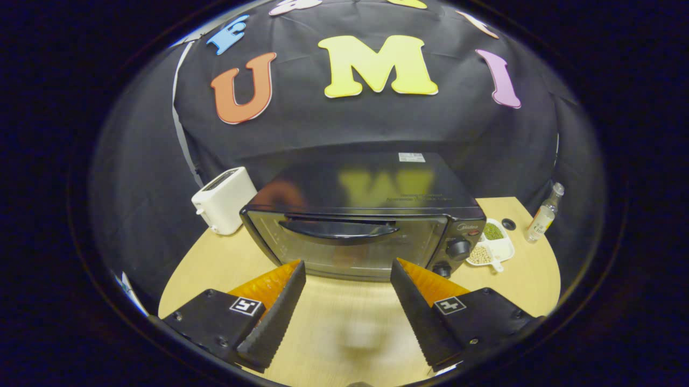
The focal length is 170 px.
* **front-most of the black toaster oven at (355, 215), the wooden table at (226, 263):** the black toaster oven
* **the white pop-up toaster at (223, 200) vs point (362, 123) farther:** point (362, 123)
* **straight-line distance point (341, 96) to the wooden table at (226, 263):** 65 cm
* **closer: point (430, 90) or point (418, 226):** point (418, 226)
